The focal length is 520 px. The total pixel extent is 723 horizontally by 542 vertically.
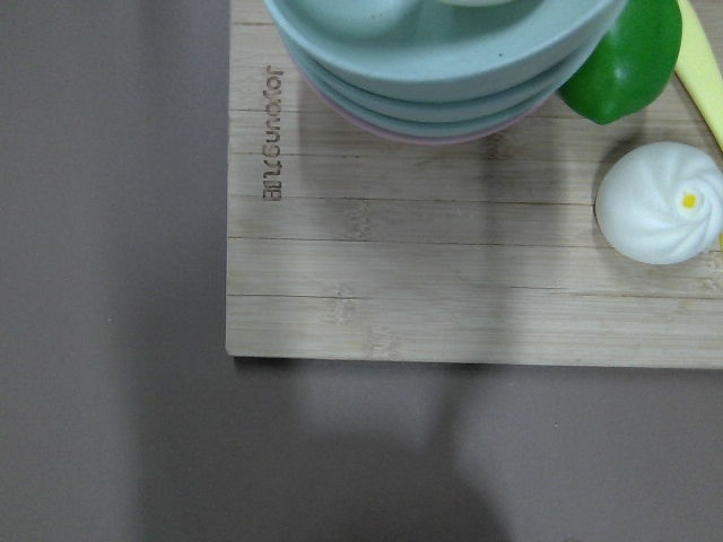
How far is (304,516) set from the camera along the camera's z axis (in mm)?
302

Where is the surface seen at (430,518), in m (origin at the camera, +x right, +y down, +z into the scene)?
(0.039, 0.144, 0.301)

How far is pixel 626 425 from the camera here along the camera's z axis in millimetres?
297

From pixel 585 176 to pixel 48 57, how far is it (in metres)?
0.305

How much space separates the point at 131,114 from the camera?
0.295 metres

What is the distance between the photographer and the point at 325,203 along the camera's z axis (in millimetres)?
280

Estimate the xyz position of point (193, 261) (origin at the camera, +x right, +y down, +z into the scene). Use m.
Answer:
(-0.096, -0.004, 0.297)

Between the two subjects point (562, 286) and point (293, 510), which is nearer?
point (562, 286)

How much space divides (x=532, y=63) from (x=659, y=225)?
5.15 inches

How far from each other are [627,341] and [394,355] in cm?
12.5

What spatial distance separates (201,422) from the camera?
0.301 meters

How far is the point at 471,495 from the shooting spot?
30.0 cm

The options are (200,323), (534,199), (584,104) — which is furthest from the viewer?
(200,323)

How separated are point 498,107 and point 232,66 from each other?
158 mm

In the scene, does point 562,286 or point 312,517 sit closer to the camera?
point 562,286

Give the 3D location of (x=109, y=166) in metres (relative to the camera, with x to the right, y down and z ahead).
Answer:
(-0.144, -0.058, 0.296)

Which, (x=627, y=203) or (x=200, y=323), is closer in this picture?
(x=627, y=203)

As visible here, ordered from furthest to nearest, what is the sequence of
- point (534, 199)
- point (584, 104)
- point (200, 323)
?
point (200, 323) → point (534, 199) → point (584, 104)

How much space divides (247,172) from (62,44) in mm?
132

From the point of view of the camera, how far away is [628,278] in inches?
10.97

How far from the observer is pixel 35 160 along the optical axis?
297 mm

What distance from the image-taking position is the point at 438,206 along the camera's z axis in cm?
27.9

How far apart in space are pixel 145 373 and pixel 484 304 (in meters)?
0.196
